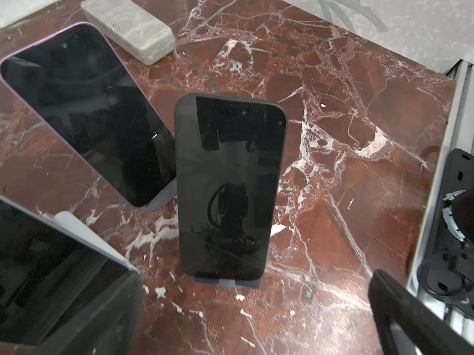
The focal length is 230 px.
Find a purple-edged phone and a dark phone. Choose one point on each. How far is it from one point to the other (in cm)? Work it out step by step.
Purple-edged phone: at (69, 76), depth ≈ 17.2 cm
Dark phone: at (231, 132), depth ≈ 15.0 cm
Gap in the image plane ≈ 13.0 cm
Depth gap = 17.2 - 15.0 = 2.2 cm
Straight-line distance = sqrt(gap in the image plane^2 + depth gap^2) = sqrt(13.0^2 + 2.2^2) = 13.2 cm
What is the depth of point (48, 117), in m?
0.17
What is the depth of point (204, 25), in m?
0.44
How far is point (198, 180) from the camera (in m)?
0.16
